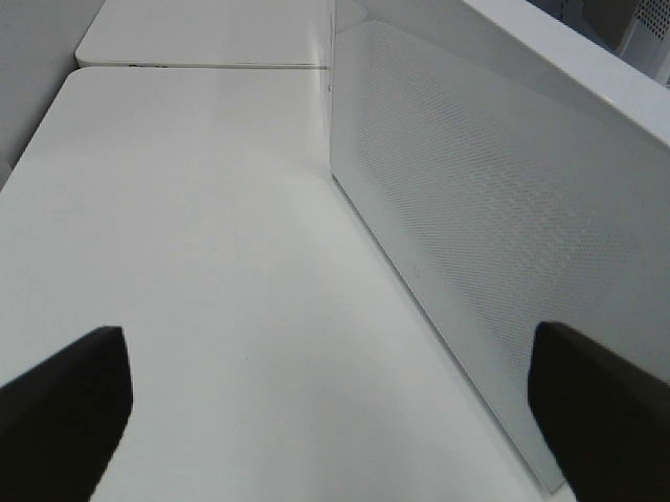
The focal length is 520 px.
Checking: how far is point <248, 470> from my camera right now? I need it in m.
about 0.351 m
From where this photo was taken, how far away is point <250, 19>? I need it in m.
about 0.809 m
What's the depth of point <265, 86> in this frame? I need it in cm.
about 68.0 cm
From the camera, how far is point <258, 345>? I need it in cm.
about 41.7 cm
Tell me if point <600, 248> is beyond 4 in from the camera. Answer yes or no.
yes
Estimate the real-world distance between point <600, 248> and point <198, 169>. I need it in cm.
about 42.9 cm
